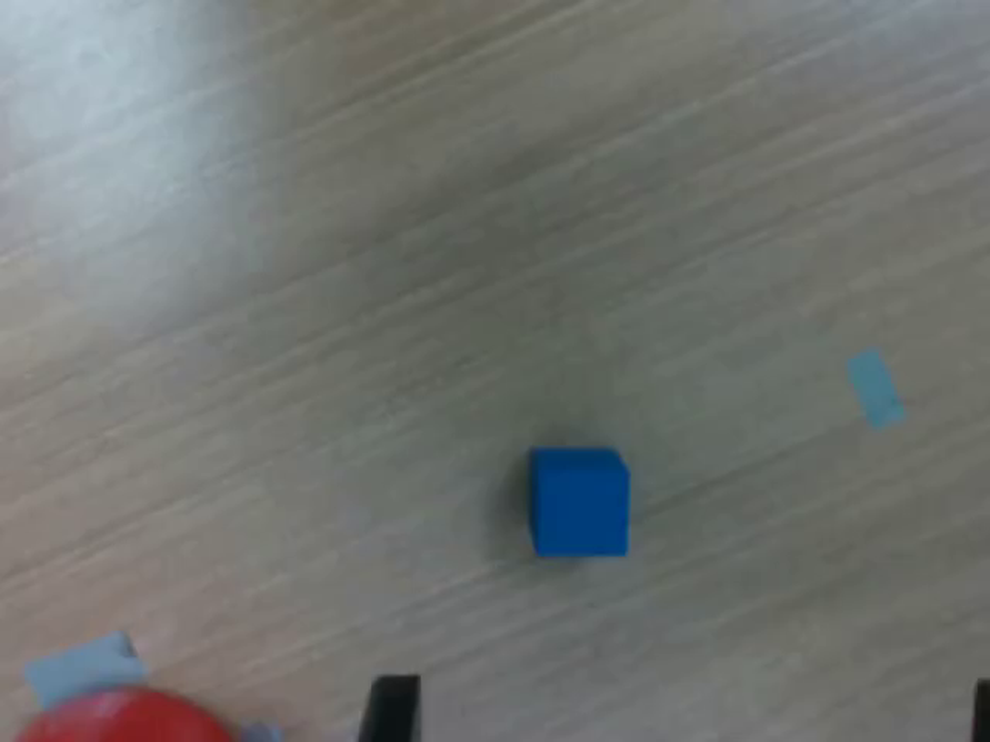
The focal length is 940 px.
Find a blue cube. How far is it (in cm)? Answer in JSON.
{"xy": [579, 486], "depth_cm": 26.0}
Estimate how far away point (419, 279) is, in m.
0.274
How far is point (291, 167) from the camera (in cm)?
26.7
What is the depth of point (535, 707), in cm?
29.9
